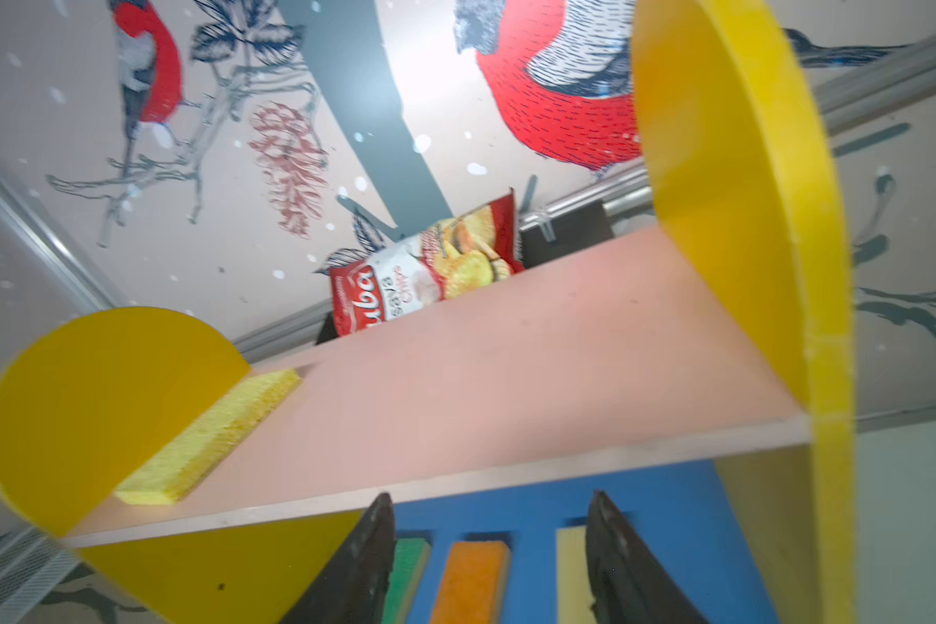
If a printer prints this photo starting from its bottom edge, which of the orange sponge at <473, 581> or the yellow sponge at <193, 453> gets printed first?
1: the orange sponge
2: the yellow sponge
1
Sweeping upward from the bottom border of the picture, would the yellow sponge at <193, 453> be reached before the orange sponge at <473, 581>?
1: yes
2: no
2
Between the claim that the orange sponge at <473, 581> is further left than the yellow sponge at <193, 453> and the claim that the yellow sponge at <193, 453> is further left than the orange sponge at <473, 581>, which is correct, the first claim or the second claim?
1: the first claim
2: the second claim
2
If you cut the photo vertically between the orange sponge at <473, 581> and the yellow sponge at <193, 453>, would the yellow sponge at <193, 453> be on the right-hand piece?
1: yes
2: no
2
